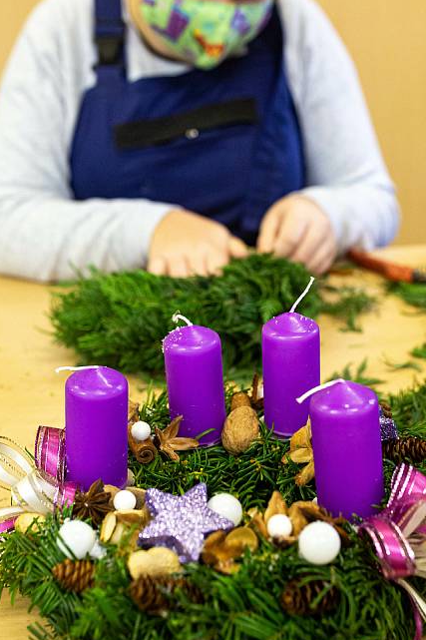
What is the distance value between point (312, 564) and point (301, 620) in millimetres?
31

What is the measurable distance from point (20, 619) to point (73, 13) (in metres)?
1.06

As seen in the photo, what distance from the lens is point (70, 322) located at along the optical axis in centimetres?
83

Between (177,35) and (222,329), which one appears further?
(177,35)

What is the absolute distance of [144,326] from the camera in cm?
78

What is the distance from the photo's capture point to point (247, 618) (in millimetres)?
393

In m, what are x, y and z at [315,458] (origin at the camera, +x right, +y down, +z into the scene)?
(0.06, 0.08, 0.45)

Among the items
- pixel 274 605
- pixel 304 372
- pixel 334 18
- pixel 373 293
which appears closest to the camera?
pixel 274 605

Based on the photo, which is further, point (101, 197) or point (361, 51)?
point (361, 51)

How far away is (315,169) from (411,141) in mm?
898

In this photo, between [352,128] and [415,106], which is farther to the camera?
[415,106]

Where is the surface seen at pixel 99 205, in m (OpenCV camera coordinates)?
(-0.16, -0.16, 1.13)

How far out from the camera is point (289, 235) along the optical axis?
3.35 feet

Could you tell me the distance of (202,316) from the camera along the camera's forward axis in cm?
79

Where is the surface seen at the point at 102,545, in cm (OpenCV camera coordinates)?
(-6, 13, 45)

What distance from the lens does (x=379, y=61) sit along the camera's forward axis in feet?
6.80

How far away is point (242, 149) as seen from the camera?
4.20 ft

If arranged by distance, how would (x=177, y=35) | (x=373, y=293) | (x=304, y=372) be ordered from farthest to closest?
(x=177, y=35) > (x=373, y=293) > (x=304, y=372)

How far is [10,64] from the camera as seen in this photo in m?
1.31

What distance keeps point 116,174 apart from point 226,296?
0.52 m

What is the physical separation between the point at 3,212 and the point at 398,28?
1291 millimetres

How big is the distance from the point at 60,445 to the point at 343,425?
0.18 metres

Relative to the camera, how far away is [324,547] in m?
0.42
